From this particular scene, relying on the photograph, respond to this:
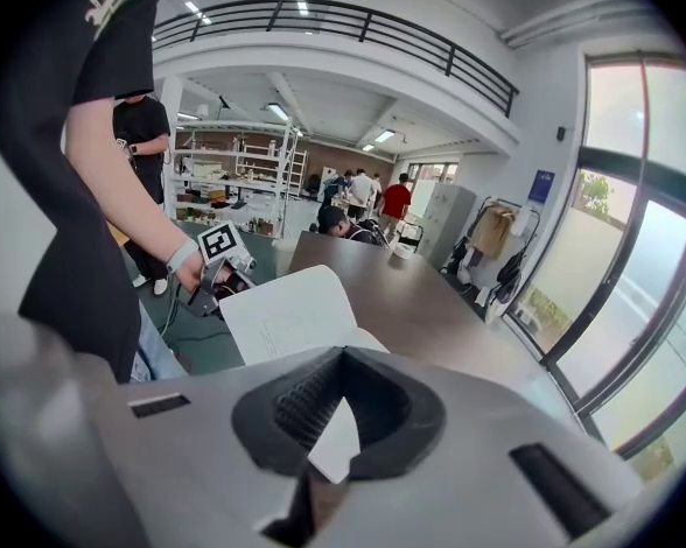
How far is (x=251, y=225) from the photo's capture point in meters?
2.863

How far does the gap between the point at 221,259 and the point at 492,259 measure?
3255 mm

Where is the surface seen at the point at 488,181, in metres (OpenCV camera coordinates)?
(2.633, -1.643, 2.400)

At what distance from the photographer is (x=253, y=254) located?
6.886ft

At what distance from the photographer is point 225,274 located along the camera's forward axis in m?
0.250

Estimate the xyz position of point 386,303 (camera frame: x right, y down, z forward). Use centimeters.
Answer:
(15.0, 10.3, 59.2)

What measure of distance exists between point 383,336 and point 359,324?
0.234 ft

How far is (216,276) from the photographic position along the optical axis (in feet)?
0.762

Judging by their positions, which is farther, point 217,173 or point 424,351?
point 217,173

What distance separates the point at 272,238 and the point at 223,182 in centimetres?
114.8

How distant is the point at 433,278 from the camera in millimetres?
877

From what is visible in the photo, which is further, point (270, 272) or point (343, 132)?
point (343, 132)

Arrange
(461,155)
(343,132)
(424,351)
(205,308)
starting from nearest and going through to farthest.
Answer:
(205,308), (424,351), (461,155), (343,132)

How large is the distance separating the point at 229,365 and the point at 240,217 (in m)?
2.650

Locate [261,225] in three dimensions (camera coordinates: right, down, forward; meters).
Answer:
(-1.395, -0.823, 2.803)

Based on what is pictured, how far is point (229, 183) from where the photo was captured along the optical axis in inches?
85.06

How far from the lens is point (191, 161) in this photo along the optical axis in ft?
6.650

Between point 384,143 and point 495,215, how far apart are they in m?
4.704

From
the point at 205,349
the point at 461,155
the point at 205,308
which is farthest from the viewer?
the point at 461,155

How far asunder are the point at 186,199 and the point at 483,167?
543.5cm

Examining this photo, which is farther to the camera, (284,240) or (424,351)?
(284,240)

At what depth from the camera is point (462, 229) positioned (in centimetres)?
300.9

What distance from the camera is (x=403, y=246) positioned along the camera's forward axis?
1.044 meters
